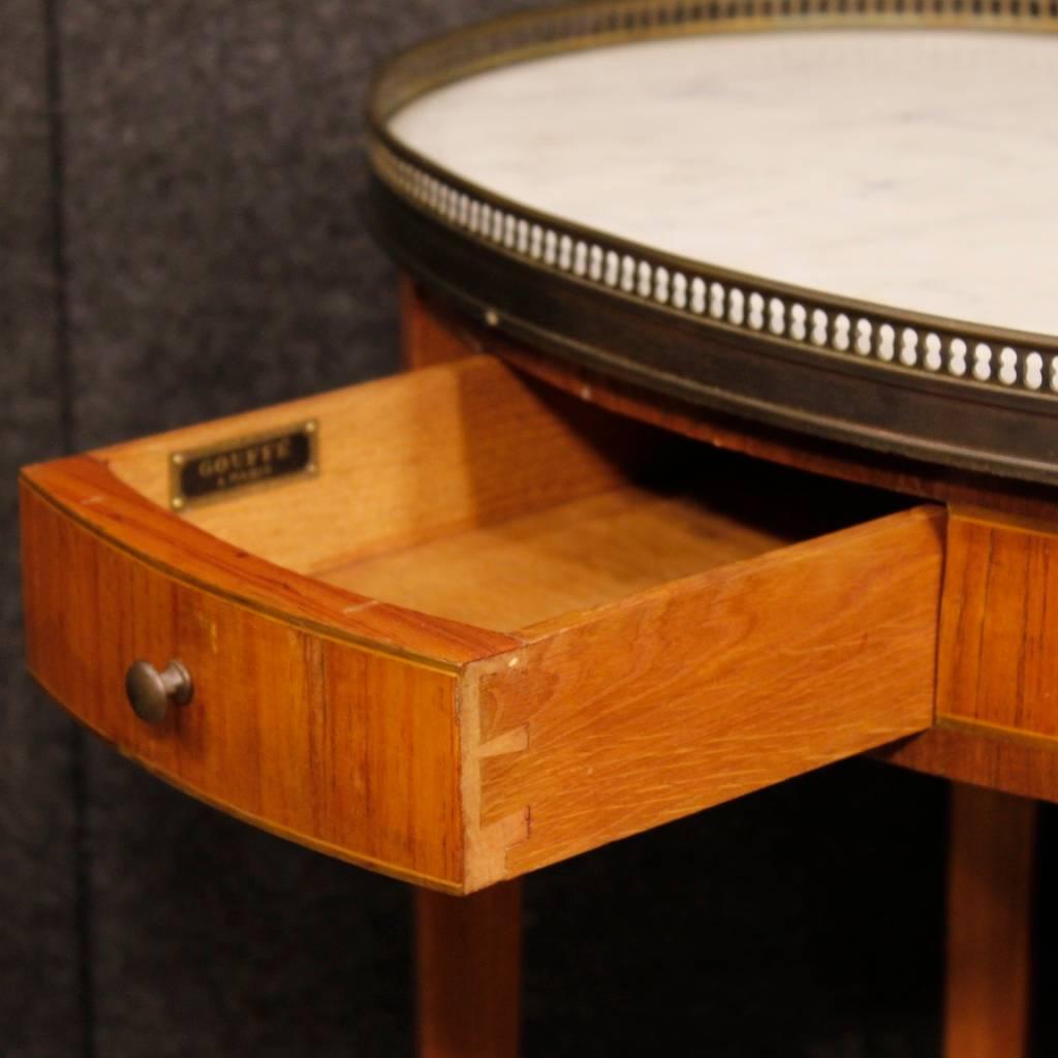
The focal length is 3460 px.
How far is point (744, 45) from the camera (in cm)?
156.6
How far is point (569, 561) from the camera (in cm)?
130.6
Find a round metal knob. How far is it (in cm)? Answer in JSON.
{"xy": [157, 689], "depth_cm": 110.5}
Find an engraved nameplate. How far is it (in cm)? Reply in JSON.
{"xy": [243, 465], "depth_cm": 123.1}
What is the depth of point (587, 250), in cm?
117.3
